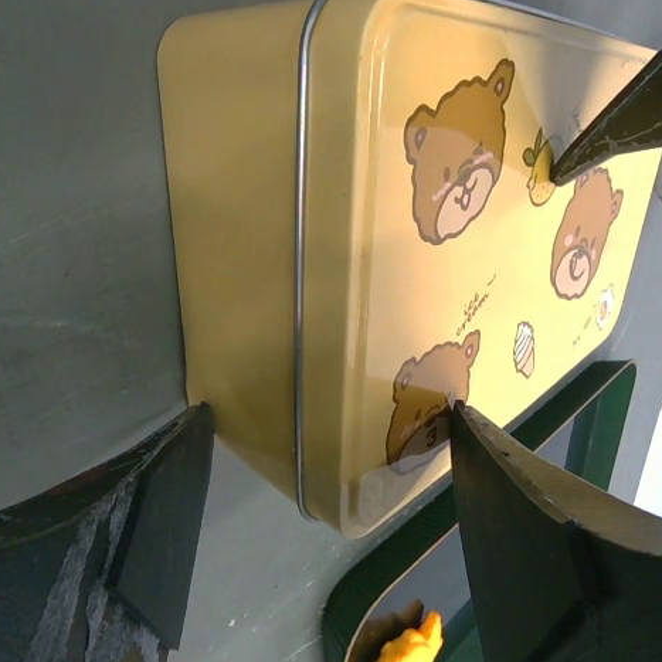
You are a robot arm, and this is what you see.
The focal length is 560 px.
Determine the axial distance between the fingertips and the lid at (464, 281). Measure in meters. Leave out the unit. 0.016
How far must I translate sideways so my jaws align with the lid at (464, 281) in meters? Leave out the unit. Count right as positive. 0.032
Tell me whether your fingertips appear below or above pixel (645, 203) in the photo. below
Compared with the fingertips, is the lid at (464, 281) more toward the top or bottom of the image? top
